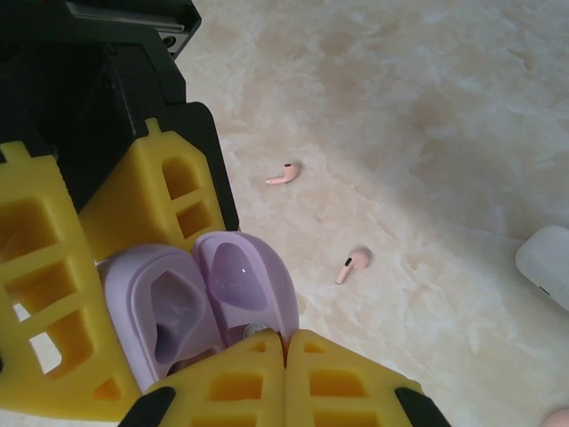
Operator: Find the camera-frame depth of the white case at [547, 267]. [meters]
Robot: Maybe 0.24 m.
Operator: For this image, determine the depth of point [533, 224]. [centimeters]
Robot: It's 27 cm away.
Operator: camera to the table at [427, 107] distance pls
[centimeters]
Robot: The table at [427, 107] sits about 32 cm away.
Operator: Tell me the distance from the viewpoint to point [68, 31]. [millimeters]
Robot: That's 72 mm.
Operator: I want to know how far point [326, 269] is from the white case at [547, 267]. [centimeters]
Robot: I'd say 16 cm.
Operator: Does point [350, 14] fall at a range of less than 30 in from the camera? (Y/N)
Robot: Y
